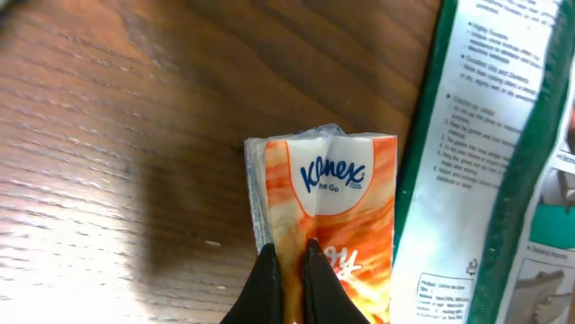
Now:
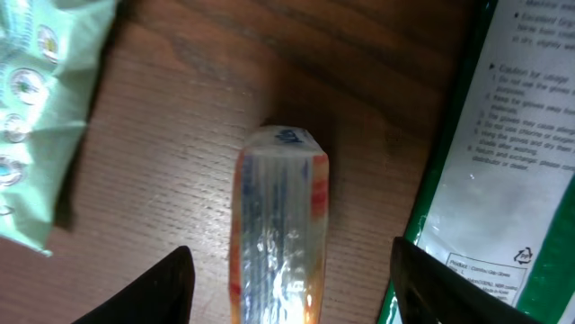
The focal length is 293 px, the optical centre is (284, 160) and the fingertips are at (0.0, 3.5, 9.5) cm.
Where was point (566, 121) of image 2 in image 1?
[493, 146]
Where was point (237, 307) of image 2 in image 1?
out of view
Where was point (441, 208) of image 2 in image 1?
[414, 227]
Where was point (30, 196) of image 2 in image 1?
out of view
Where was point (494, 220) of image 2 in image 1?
[452, 236]
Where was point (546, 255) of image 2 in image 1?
[485, 264]
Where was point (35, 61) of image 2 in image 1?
out of view
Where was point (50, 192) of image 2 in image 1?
out of view
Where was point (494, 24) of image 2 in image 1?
[448, 61]
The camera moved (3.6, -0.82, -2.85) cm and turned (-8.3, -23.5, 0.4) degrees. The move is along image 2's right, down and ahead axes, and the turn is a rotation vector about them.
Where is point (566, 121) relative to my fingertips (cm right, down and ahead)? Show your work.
In image 1: (493, 146)
Lens distortion: small
Corrected for the turn = (493, 146) rotated by (8.3, 23.5, -0.4) degrees = (783, 78)
Shift in x = 783 - 566 = 217 px
Pixels from centre = 783 - 284 = 499 px
Depth = (focal length * move right - pixels from centre * move ahead) / shift = (293 * 3.6 - 499 * (-2.85)) / 217 = (1054.8 - (-1422.15)) / 217 = 2476.95 / 217 = 11.4 cm
Right of the camera: about 11.1 cm
Down from the camera: about -1.6 cm
Offset = (right, down, depth) - fingertips = (11.1, -1.6, 11.4) - (0.0, 3.5, 9.5) = (11.1, -5.1, 1.9) cm
Between the fingers? no
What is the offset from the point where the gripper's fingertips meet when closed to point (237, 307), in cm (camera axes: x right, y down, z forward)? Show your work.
In image 1: out of view, so can't triangulate
Depth by eye: about 8.8 cm
Right of the camera = (x - centre x) * depth / focal length = (237 - 284) * 8.8 / 293 = -1.4 cm
Down from the camera = (y - centre y) * depth / focal length = (307 - 160) * 8.8 / 293 = 4.4 cm
Offset = (right, down, depth) - fingertips = (-1.4, 4.4, 8.8) - (0.0, 3.5, 9.5) = (-1.4, 0.9, -0.7) cm
Between the fingers? yes
